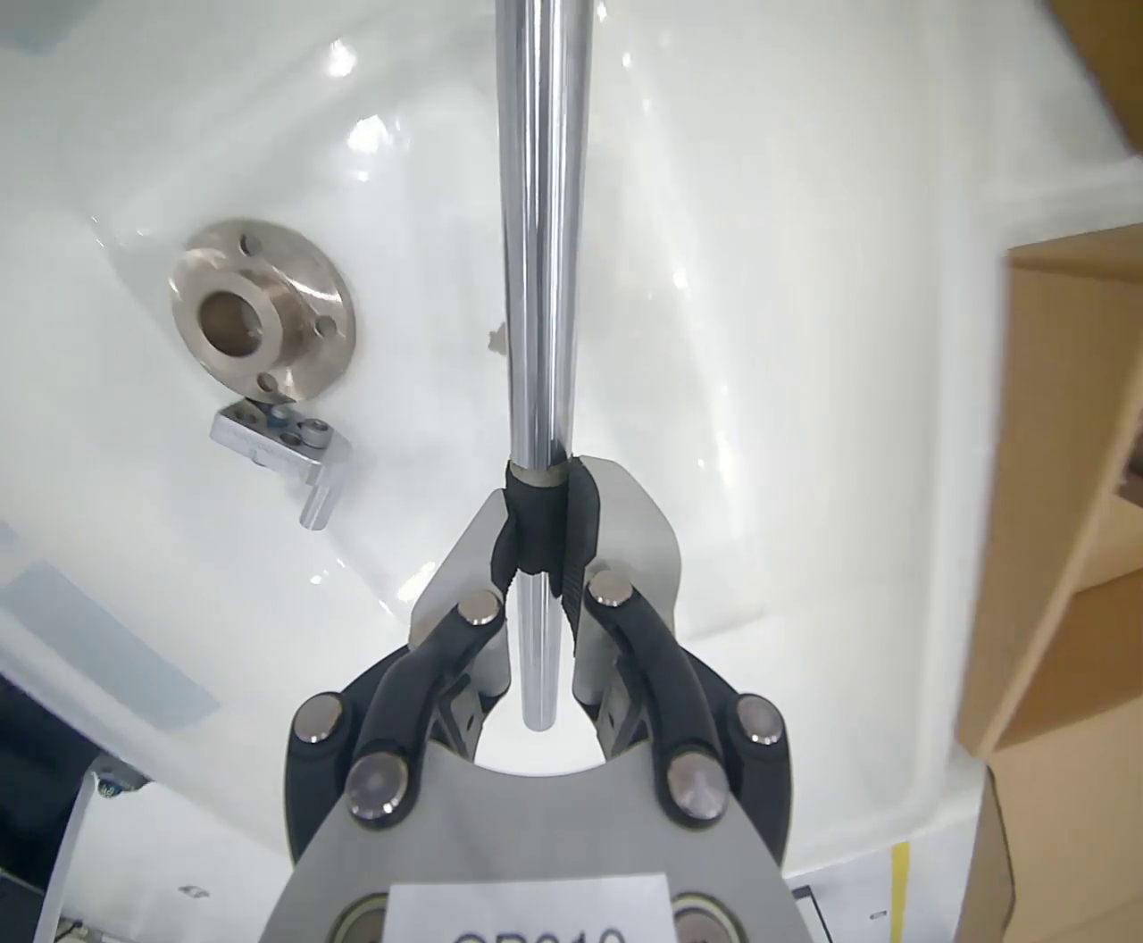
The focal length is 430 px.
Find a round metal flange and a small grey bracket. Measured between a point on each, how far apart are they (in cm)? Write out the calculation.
Round metal flange: pixel (263, 309), depth: about 13.4 cm
Small grey bracket: pixel (244, 427), depth: about 15.0 cm
Offset across the image: about 4.1 cm
Depth offset = 15.0 - 13.4 = 1.6 cm
Total distance = sqrt(offset across the image^2 + depth offset^2) = sqrt(4.1^2 + 1.6^2) = 4.4 cm
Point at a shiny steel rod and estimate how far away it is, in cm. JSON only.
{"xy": [541, 37], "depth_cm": 6.2}
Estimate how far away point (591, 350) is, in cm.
15.7
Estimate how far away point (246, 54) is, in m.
0.110
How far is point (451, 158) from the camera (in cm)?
12.7
